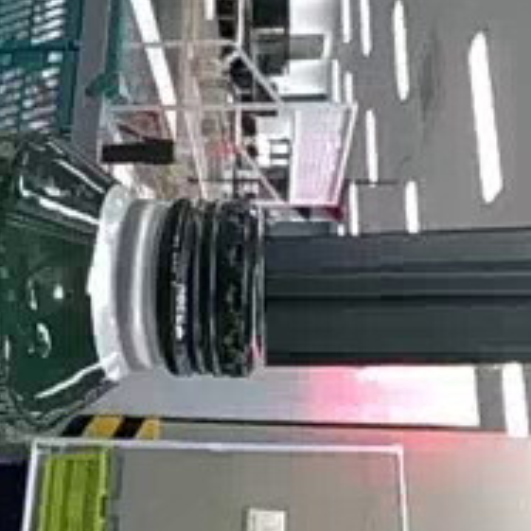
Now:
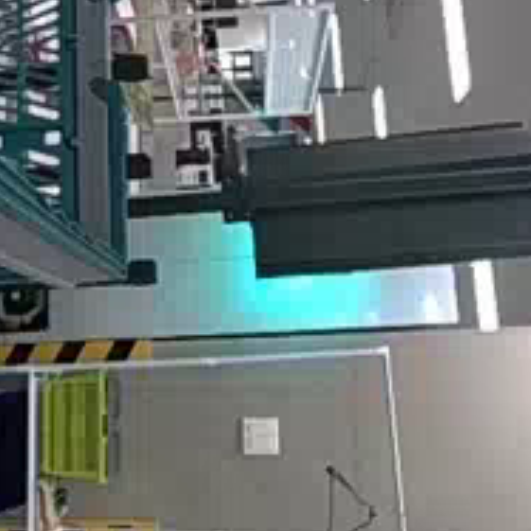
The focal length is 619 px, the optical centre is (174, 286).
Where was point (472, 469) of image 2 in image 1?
out of view
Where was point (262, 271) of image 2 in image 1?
[272, 359]
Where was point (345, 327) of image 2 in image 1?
[359, 423]
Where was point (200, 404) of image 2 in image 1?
[205, 491]
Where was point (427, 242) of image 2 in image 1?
[441, 342]
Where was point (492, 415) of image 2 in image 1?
[513, 530]
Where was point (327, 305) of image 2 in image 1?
[342, 398]
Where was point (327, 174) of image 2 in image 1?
[341, 267]
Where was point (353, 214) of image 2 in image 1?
[366, 308]
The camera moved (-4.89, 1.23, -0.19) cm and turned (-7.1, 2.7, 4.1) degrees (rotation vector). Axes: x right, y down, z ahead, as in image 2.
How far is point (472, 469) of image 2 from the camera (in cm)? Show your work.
In image 1: out of view, so can't triangulate
Depth ≈ 201.2 cm
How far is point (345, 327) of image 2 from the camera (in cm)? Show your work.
In image 1: (359, 423)
Lens distortion: small
Without the rotation = (359, 423) rotated by (7.1, -2.7, -4.1) degrees = (331, 331)
Disparity in x = 331 − 345 = -14 px
Pixels from centre = 331 − 174 = 157 px
Depth = (focal length × move right − pixels from centre × move ahead) / disparity = (619 × (-4.89) − 157 × (-0.19)) / (-14) = (-3026.91 − (-29.83)) / (-14) = -2997.08 / (-14) = 214.1 cm
